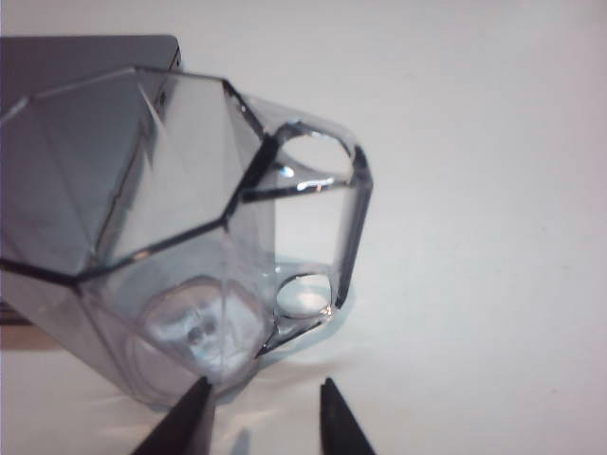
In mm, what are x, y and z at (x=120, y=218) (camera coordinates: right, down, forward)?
(-98, -4, 225)

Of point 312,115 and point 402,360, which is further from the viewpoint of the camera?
point 312,115

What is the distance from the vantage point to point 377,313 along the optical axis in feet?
0.624

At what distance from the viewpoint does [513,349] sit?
17.9 centimetres

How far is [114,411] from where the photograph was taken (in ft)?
0.538

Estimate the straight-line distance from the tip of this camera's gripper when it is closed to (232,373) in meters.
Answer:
0.069

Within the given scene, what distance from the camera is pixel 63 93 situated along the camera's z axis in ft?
0.889

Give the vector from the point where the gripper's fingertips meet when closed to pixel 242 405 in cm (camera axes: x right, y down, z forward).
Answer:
(-1.7, 3.1, 6.9)

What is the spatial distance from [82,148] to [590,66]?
35.1 centimetres

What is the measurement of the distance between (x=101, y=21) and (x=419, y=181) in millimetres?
320

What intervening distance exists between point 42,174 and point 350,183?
16.2 centimetres

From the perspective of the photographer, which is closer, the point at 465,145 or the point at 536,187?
the point at 536,187

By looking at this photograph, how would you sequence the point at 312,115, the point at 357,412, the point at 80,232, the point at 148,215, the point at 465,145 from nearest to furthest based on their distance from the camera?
the point at 357,412 → the point at 80,232 → the point at 148,215 → the point at 465,145 → the point at 312,115

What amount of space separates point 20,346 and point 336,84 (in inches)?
9.60

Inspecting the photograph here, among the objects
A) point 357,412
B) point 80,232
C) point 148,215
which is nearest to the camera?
point 357,412

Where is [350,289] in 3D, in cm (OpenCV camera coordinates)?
(1.9, 2.9, 19.9)

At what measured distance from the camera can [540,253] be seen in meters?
0.211

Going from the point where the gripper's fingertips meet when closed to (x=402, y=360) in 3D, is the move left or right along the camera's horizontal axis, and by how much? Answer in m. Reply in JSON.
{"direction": "right", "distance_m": 0.047}

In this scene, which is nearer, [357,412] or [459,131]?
[357,412]

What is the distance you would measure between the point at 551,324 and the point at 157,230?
19.0 cm

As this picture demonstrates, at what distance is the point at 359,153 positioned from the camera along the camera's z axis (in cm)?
26.1

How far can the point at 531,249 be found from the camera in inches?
8.35

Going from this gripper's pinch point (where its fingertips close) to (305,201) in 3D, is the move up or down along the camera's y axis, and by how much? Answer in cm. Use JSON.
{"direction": "up", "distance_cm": 5.1}

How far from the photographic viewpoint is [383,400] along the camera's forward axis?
0.166 m

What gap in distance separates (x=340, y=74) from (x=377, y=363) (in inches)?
8.68

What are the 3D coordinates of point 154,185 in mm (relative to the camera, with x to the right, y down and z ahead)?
(-88, -23, 246)

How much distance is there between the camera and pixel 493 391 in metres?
0.168
